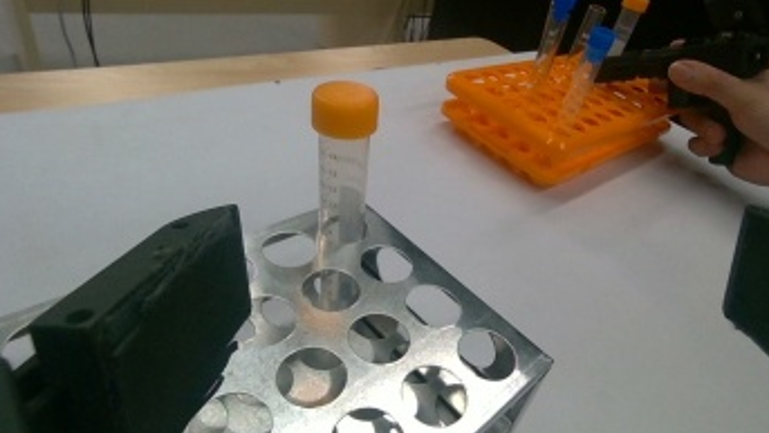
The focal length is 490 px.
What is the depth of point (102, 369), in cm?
5.5
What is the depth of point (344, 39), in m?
2.110
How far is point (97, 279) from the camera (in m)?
0.063
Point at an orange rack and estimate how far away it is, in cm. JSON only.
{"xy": [503, 113], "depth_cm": 37.3}
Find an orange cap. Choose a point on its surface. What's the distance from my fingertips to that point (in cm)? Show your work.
Where the fingertips would meet: pixel (477, 221), depth ≈ 11.2 cm
Orange cap: pixel (344, 99), depth ≈ 14.7 cm
Ahead = object depth - fingertip depth = 14.7 - 11.2 = 3.5 cm
Right of the fingertips ≈ -3.7 cm
Down from the fingertips ≈ -3.6 cm
Total distance = √(ahead² + right² + down²) = √(3.5² + (-3.7)² + (-3.6)²) = 6.2 cm
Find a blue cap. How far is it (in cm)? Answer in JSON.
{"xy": [601, 37], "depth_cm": 30.8}
